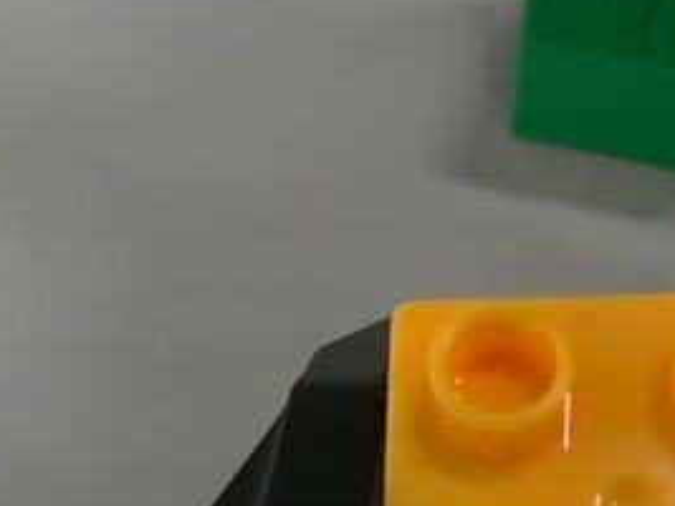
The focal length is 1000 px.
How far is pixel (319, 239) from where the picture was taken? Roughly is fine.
5 in
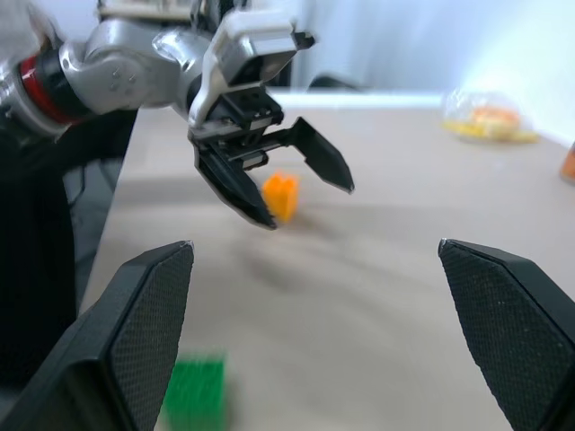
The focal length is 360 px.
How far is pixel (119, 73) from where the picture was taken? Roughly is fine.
11 in
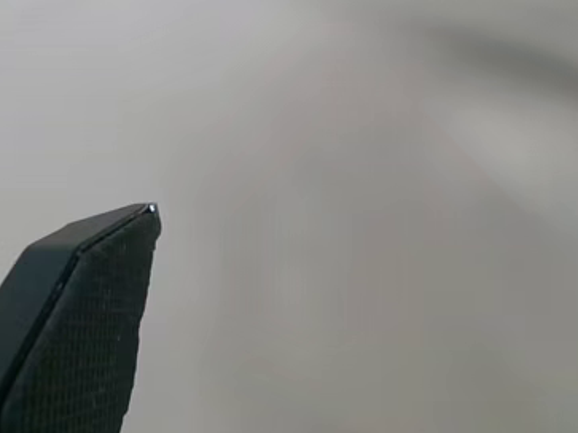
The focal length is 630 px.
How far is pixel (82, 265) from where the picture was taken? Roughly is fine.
3 in
